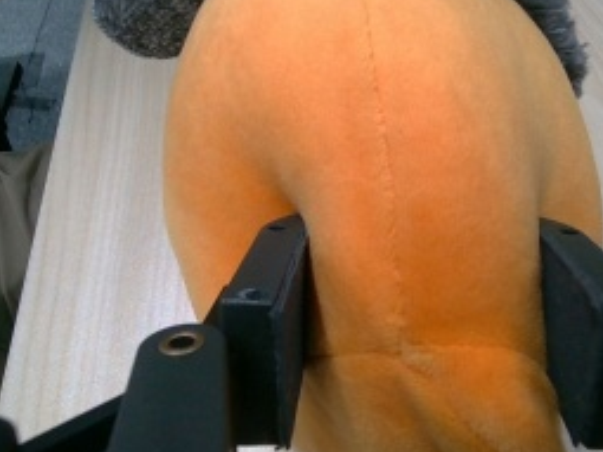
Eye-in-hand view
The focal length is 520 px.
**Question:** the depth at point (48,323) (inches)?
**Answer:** 7.5in

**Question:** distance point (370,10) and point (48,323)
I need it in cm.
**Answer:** 16.2cm

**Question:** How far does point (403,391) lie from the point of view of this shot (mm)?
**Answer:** 79mm

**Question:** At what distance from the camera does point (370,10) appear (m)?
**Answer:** 0.082m

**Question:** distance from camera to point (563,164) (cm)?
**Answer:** 9.7cm

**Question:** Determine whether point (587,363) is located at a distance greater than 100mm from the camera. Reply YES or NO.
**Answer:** NO

